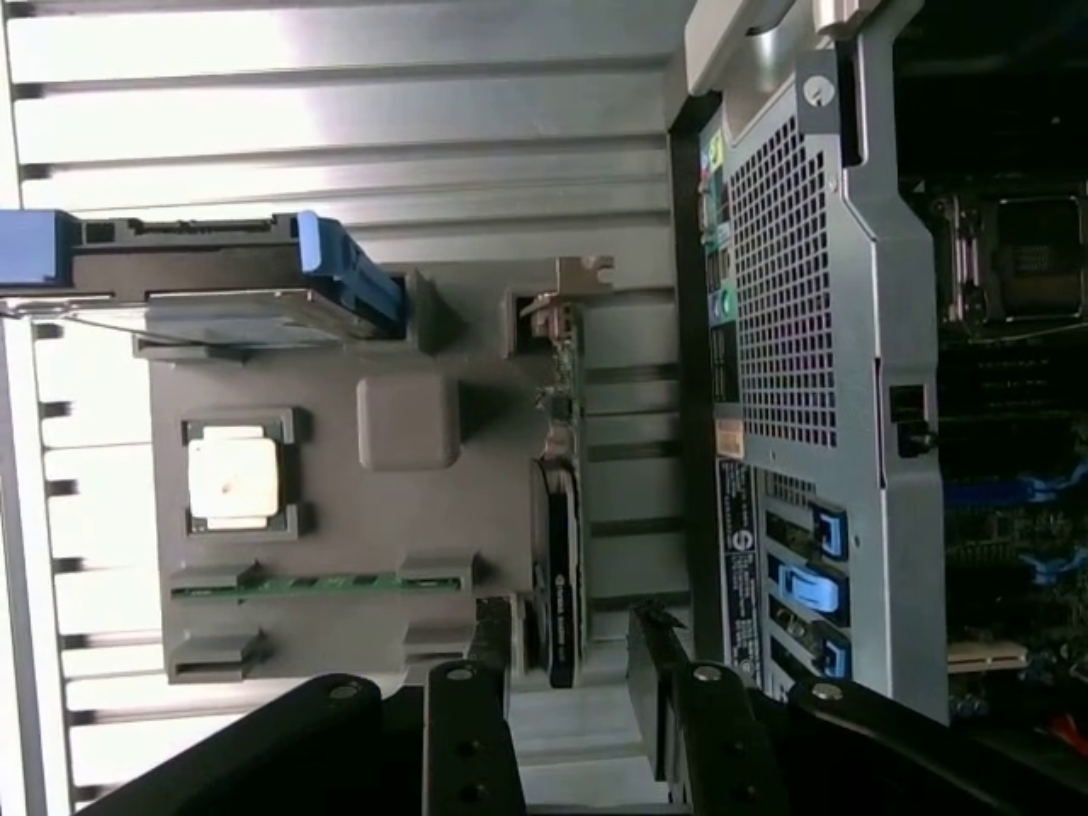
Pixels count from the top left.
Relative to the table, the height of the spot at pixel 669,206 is 0.0 centimeters.
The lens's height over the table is 34.4 centimeters.
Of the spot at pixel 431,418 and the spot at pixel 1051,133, the spot at pixel 431,418 is higher.
